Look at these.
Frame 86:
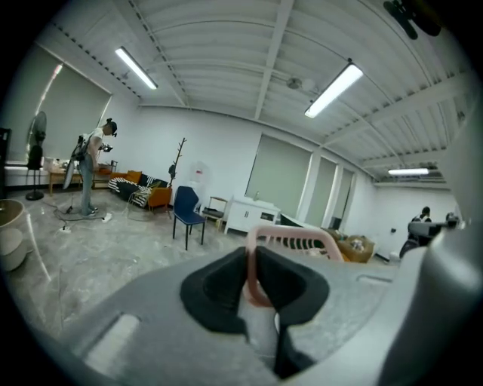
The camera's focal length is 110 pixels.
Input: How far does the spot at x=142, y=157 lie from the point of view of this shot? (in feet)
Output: 8.0 feet
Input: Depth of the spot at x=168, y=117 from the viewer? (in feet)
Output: 8.1 feet
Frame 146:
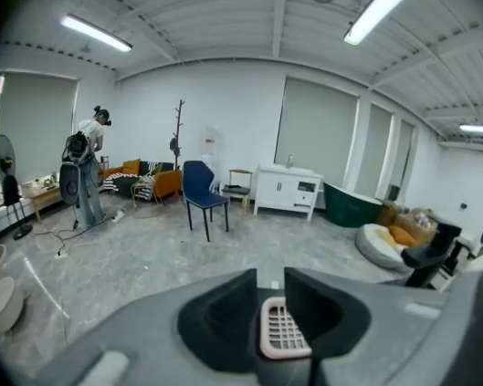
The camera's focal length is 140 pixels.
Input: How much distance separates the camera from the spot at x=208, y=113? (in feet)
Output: 7.9 feet
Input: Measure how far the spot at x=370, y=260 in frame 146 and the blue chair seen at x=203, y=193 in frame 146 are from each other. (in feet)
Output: 7.2 feet
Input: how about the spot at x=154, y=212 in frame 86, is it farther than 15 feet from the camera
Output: no
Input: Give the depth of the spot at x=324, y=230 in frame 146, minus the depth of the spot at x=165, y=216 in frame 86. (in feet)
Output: -0.9 feet
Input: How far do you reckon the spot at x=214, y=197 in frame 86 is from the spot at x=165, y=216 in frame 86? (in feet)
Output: 3.8 feet
